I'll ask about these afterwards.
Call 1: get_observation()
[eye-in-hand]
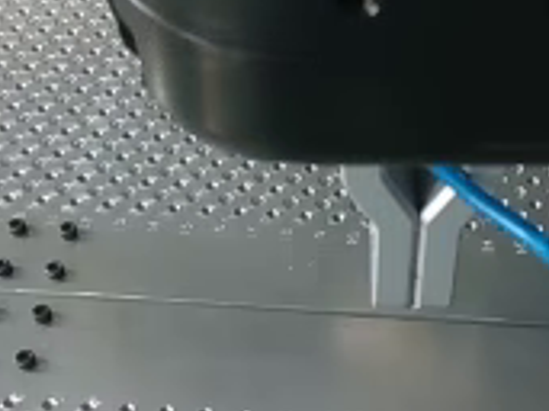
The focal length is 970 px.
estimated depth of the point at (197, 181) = 610 mm.
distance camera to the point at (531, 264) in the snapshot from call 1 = 556 mm.
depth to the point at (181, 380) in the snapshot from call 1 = 513 mm.
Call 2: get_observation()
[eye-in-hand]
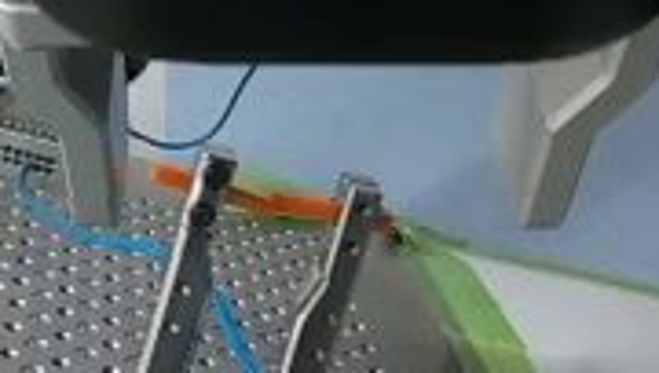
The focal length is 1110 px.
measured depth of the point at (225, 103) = 754 mm.
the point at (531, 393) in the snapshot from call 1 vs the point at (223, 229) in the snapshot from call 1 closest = The point at (531, 393) in the snapshot from call 1.
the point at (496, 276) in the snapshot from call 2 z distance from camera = 672 mm.
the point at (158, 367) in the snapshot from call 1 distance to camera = 518 mm.
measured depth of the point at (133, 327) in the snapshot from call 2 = 464 mm.
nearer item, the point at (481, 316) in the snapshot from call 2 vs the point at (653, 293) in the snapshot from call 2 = The point at (481, 316) in the snapshot from call 2.
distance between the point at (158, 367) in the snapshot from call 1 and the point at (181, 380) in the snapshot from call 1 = 15 mm.
